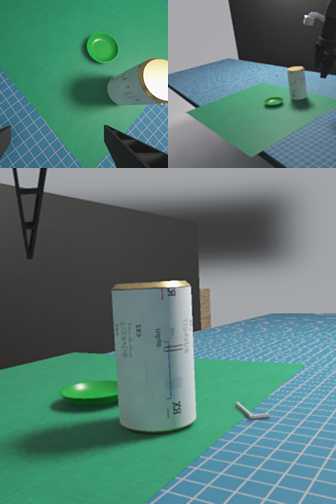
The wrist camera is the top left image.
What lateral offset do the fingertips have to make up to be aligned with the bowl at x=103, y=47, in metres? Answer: right: 0.102 metres
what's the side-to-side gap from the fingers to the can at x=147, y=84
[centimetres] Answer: right: 11.9 centimetres
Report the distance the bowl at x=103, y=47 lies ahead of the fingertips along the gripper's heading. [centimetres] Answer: ~18.1 centimetres
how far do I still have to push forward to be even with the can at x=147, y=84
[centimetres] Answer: ~3.9 centimetres
